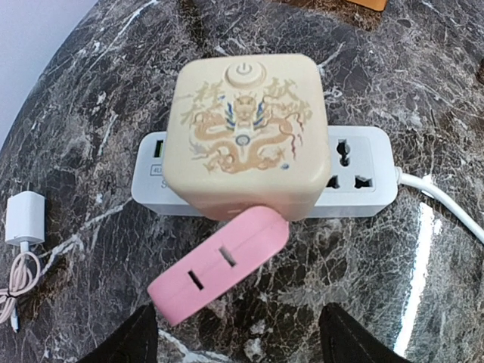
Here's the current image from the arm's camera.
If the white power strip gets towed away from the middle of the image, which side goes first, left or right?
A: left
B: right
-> B
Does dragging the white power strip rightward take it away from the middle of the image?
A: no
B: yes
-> B
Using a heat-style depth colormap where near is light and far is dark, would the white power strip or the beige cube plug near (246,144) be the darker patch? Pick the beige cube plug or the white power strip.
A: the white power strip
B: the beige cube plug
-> A
